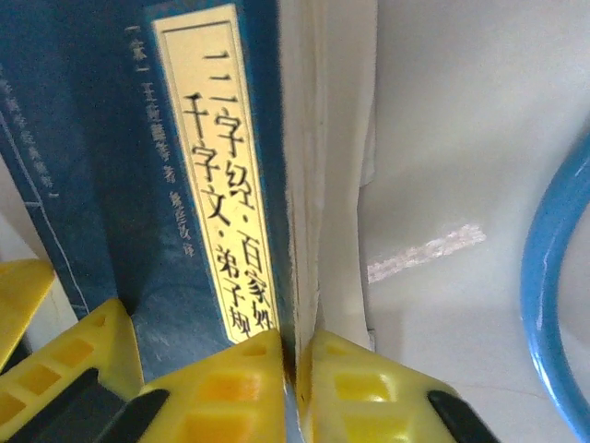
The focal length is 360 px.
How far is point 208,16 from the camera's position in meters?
0.08

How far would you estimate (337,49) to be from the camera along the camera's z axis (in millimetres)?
85

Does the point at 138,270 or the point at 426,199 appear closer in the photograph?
the point at 426,199

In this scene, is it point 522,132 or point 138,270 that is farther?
point 138,270

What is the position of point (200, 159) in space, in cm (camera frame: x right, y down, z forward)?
(-2.5, -1.7, 9.6)

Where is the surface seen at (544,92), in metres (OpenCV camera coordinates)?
(0.056, -0.029, 0.080)

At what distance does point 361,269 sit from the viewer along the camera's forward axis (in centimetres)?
11.6

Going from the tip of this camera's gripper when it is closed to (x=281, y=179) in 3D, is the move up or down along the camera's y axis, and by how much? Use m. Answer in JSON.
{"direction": "up", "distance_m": 0.044}

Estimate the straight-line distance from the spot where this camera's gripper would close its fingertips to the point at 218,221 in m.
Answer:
0.04

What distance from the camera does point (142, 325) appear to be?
0.14 metres

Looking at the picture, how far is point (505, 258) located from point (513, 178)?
0.02 meters

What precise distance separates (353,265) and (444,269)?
0.03 m

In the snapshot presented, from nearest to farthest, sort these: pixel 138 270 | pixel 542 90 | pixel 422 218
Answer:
1. pixel 542 90
2. pixel 422 218
3. pixel 138 270

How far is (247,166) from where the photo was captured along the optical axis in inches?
3.55

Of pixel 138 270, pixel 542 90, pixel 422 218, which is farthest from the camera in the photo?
pixel 138 270

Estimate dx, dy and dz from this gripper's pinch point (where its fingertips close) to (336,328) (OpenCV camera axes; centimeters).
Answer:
(1.4, 0.3, 3.1)

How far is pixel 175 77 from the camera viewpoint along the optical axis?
0.09 meters

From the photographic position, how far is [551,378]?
10.4 cm

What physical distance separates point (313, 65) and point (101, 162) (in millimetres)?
75

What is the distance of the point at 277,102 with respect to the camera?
8.0 cm

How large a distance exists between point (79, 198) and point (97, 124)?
0.03 m

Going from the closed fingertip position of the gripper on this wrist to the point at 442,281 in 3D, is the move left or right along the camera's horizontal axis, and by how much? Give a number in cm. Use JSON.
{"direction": "right", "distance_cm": 4.4}

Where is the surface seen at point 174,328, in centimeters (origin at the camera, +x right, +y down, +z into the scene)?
(-4.5, 4.0, 13.6)

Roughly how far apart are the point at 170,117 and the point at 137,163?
0.02 meters

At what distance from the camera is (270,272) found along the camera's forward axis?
10.1 centimetres

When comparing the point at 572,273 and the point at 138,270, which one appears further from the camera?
the point at 138,270

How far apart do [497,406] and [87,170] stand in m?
0.16
